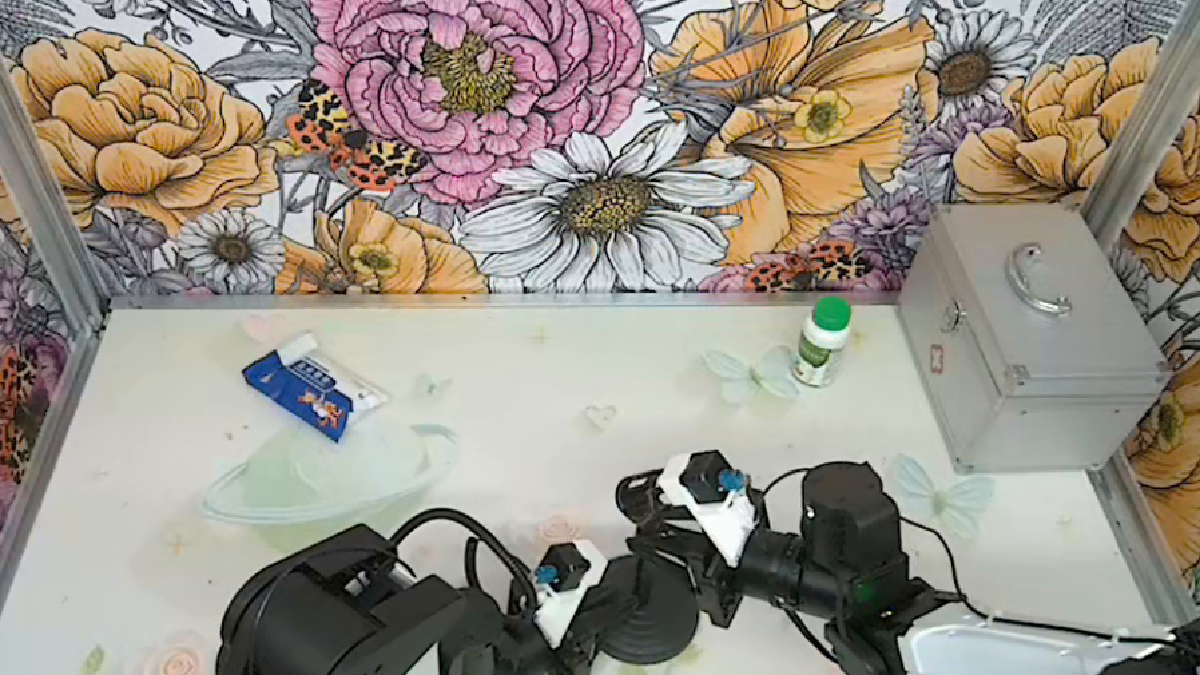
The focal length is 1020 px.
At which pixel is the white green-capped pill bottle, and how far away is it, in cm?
(826, 329), 109.1 cm
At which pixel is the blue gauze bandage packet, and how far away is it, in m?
(329, 398), 1.098 m
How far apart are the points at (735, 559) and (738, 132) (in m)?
0.512
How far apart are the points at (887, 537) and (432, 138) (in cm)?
64.6
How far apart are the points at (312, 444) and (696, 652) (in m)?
0.460
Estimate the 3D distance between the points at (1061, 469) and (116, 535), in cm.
99.0
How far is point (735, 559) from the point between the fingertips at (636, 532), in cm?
10.8
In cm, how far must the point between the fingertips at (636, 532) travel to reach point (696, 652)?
15.5
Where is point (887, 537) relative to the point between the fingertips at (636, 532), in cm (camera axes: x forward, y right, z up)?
-16.3, 16.1, 1.9
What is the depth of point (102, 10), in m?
0.983
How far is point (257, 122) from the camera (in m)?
1.078
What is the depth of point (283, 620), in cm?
58.6
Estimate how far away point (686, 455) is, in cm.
77.8
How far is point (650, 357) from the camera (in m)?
1.191
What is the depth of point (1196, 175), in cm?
102.2
